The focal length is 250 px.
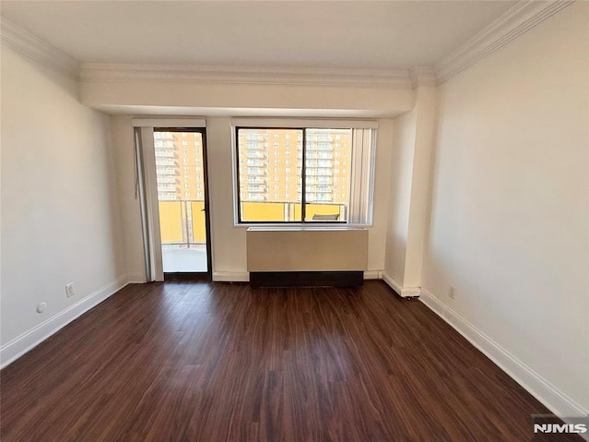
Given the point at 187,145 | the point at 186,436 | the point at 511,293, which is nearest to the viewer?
the point at 186,436

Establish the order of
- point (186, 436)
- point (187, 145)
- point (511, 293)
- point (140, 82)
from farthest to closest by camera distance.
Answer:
point (187, 145), point (140, 82), point (511, 293), point (186, 436)

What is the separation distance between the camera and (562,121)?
1.48 metres

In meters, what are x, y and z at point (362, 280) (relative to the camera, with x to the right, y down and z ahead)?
(0.93, 0.82, 3.40)

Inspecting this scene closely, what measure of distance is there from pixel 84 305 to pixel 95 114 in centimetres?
212

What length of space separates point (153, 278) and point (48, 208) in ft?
5.06

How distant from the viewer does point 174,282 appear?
11.4ft

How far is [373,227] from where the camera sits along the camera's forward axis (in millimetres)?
3546

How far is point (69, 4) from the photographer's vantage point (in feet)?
5.59

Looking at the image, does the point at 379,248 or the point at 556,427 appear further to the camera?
the point at 379,248

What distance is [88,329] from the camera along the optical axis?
235 cm

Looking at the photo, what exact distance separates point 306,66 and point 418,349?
2871mm

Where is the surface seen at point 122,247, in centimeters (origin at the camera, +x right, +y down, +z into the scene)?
(-230, 36, 334)

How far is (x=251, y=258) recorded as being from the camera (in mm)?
3265

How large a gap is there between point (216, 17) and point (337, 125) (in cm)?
183

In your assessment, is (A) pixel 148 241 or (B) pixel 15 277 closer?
(B) pixel 15 277

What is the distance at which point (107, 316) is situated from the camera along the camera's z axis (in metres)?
2.57

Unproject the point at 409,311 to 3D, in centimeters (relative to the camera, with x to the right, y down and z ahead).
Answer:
(125, 98, 270)

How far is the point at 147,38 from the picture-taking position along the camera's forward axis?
6.86ft

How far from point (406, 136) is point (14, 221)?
3797 mm

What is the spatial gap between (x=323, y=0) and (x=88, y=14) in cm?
169

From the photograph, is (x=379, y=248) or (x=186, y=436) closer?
(x=186, y=436)

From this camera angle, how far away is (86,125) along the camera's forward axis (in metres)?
2.72
